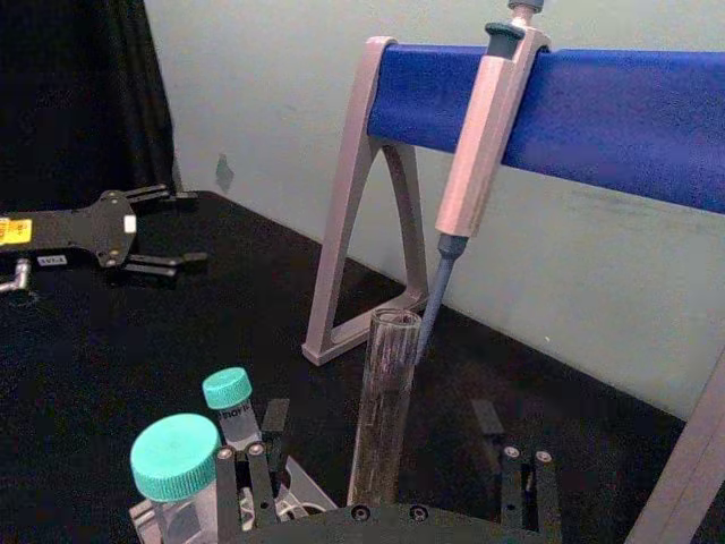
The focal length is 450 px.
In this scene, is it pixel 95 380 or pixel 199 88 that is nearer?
pixel 95 380

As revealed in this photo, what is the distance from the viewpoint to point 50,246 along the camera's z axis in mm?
327

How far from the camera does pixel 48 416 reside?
35.4 cm

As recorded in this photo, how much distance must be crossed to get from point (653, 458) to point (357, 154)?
31.8 cm

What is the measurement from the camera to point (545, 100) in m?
0.25

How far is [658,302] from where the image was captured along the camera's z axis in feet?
1.16

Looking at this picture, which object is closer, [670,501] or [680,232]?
[670,501]

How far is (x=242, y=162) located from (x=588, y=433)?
0.64 metres

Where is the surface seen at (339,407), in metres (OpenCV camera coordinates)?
(-0.017, 0.111, 0.368)

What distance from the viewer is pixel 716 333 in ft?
1.09

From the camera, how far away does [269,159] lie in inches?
27.37

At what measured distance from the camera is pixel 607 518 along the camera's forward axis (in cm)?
28.3

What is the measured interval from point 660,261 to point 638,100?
0.564ft

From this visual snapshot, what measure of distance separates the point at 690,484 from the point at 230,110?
0.74m

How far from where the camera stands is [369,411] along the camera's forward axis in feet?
0.50

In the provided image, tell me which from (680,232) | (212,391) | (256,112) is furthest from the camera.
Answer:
(256,112)

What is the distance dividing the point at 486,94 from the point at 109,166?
2.875 feet

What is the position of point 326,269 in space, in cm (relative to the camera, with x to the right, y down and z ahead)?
(-2.9, -0.3, 39.1)

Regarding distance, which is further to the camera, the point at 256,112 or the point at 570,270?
the point at 256,112

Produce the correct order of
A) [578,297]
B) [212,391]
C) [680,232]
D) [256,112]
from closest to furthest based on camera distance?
[212,391], [680,232], [578,297], [256,112]

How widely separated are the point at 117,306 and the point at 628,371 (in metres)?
0.52

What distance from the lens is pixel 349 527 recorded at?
9.6 centimetres

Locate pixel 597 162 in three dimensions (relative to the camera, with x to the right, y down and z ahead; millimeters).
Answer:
(126, -58, 236)
